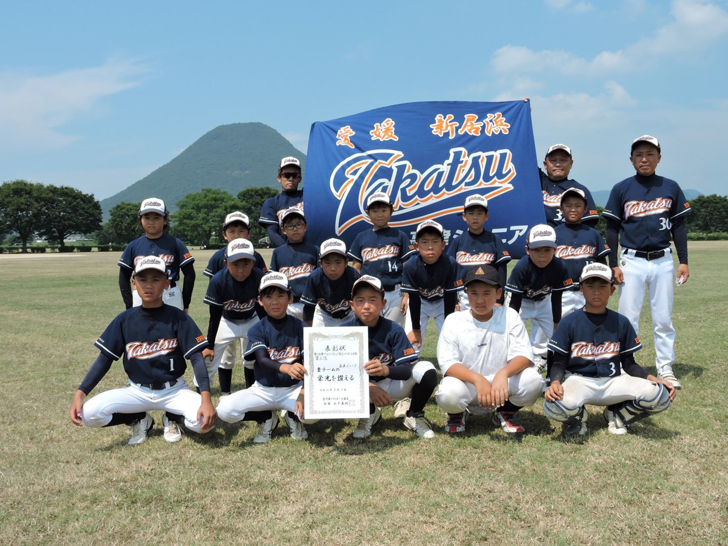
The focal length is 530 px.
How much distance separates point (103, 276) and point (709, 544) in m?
25.9

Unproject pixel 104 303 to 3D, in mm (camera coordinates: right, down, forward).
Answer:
(-7094, 836, 14430)

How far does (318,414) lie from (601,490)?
2.05 m

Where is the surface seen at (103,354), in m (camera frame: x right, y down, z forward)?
(-2.19, 0.68, 4.43)

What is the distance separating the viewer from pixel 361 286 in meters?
4.41

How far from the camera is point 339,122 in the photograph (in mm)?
6938

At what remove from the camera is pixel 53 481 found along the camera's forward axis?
364 centimetres

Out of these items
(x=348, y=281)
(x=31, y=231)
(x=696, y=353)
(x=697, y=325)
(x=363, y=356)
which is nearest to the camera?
(x=363, y=356)

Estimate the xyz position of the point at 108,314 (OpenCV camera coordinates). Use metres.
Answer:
(-5.98, 0.97, 12.34)

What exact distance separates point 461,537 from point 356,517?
0.62 m

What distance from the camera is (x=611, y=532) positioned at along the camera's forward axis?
2.86m

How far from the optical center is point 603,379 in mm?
4305

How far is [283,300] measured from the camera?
4.64 meters

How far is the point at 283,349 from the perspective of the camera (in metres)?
4.61

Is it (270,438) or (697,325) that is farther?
(697,325)

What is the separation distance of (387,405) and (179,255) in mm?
2837

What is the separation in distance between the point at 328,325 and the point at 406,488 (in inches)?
99.0

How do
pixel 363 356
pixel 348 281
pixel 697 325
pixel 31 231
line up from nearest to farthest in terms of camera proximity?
1. pixel 363 356
2. pixel 348 281
3. pixel 697 325
4. pixel 31 231

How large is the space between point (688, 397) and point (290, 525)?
13.9ft

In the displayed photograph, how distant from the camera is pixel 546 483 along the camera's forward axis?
11.3 ft

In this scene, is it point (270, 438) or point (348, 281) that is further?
point (348, 281)

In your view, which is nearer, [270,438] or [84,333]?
[270,438]

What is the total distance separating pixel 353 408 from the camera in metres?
4.20
